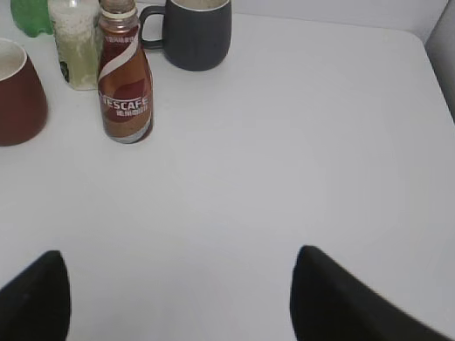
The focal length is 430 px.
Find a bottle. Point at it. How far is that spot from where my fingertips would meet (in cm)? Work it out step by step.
Where the fingertips would meet: at (183, 283), depth ≈ 12.1 cm
Bottle: at (125, 73), depth ≈ 41.1 cm
Forward = object depth - fingertip depth = 41.1 - 12.1 = 29.0 cm
Right of the fingertips ≈ -5.9 cm
Down from the fingertips ≈ -14.0 cm
Straight-line distance = √(forward² + right² + down²) = √(29.0² + (-5.9)² + (-14.0)²) = 32.7 cm
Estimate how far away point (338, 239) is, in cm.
41.2
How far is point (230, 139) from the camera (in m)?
0.486
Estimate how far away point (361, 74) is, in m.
0.563
